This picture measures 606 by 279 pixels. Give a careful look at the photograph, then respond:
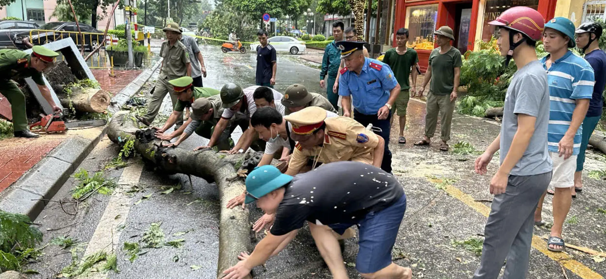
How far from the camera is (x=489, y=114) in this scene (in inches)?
338

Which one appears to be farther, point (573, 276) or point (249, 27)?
point (249, 27)

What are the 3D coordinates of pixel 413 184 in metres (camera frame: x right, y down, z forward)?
(1.20, 0.49, 4.84)

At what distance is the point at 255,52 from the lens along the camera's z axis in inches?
1226

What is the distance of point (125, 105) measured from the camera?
9.10 meters

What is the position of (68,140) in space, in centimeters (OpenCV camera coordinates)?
(-326, 1, 614)

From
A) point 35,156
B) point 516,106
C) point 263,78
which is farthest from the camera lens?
point 263,78

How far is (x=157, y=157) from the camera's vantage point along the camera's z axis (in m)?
4.87

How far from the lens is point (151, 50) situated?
95.3ft

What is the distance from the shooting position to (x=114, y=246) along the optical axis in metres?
3.52

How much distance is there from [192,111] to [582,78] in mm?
3848

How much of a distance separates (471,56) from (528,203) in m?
8.92

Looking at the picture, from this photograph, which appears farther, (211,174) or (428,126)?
(428,126)

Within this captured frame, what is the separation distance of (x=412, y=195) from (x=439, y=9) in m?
12.4

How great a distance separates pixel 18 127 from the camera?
20.4 ft

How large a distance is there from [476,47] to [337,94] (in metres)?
8.21

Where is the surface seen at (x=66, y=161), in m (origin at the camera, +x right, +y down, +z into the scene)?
(-2.92, 0.27, 5.46)

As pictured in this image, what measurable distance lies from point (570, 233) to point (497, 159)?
7.52 ft

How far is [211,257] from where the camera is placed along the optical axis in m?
3.34

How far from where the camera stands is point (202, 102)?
5056mm

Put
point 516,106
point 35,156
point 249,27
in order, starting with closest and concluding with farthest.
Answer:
1. point 516,106
2. point 35,156
3. point 249,27

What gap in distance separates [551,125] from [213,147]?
3.62 meters

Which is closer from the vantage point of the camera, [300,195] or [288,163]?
[300,195]
